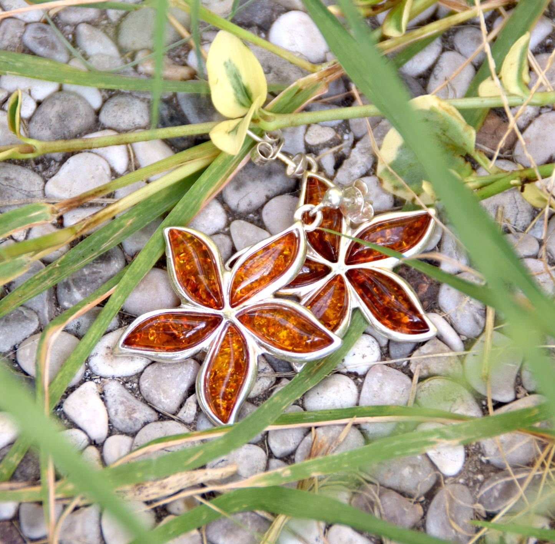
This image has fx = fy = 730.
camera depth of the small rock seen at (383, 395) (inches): 4
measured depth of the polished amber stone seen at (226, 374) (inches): 4
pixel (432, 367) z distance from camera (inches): 4
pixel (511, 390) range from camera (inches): 4
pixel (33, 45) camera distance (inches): 5
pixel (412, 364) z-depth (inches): 4
